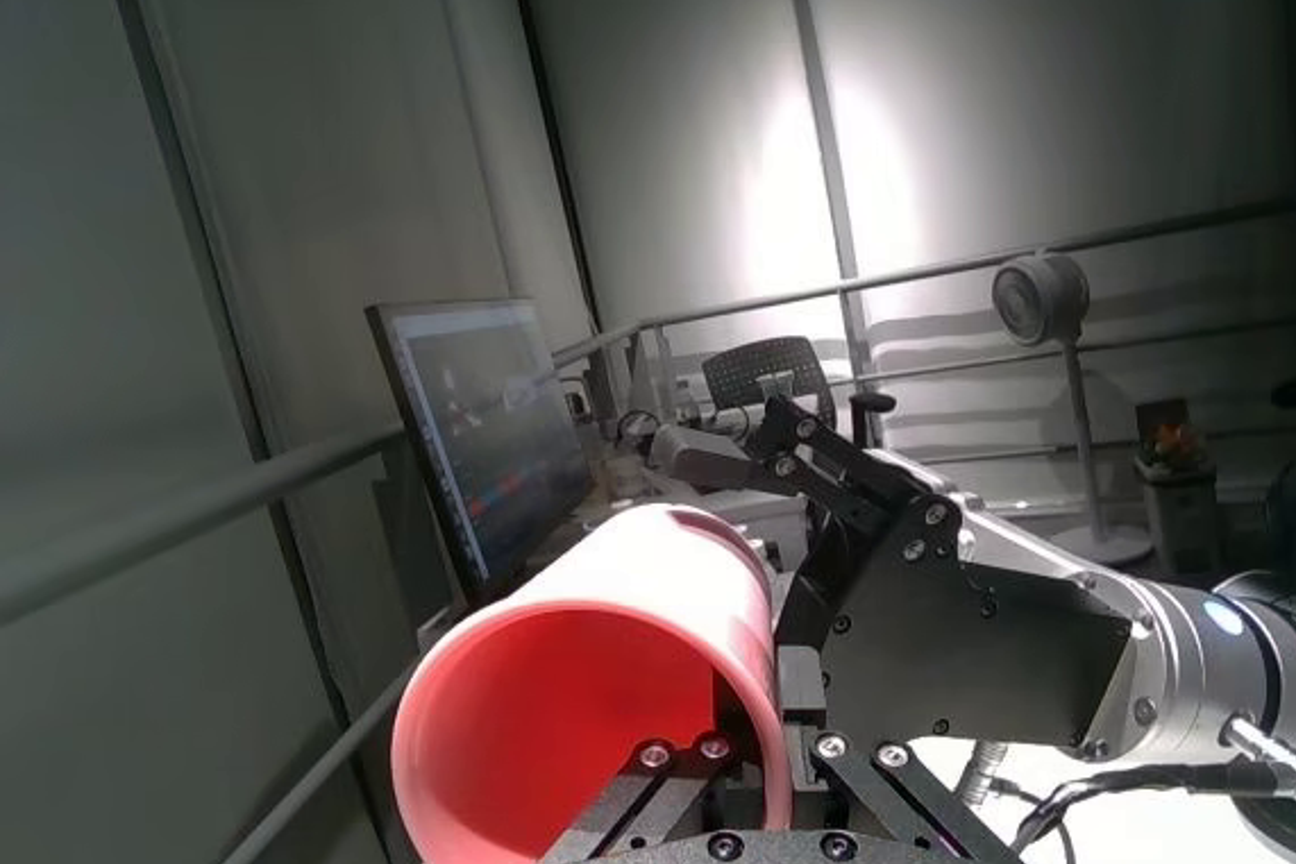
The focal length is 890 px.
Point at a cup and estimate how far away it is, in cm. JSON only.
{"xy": [591, 674], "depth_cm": 21.2}
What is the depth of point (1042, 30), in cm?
281.1
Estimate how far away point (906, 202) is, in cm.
307.0
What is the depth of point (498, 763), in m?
0.188
